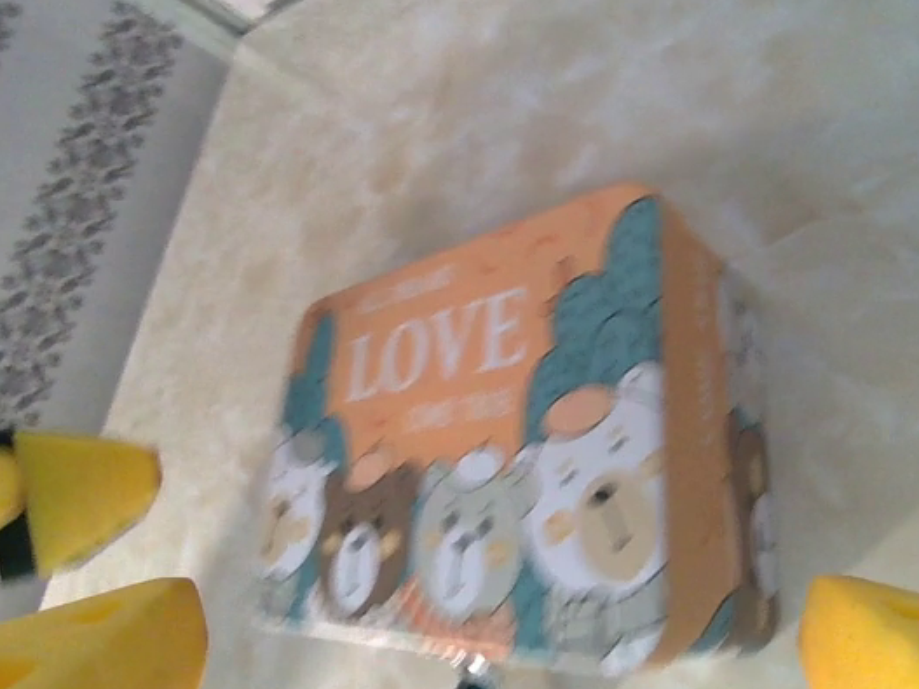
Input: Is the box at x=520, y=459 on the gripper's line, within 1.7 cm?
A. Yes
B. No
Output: B. No
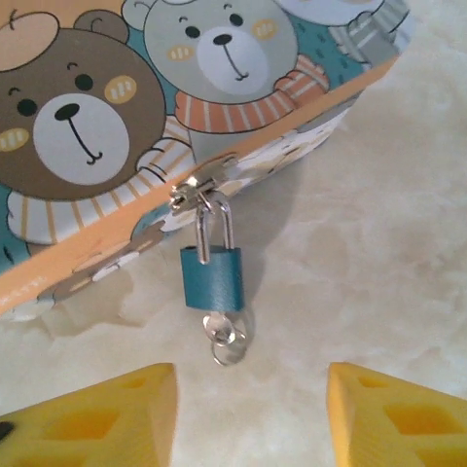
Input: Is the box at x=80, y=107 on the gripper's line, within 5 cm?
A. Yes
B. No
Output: B. No
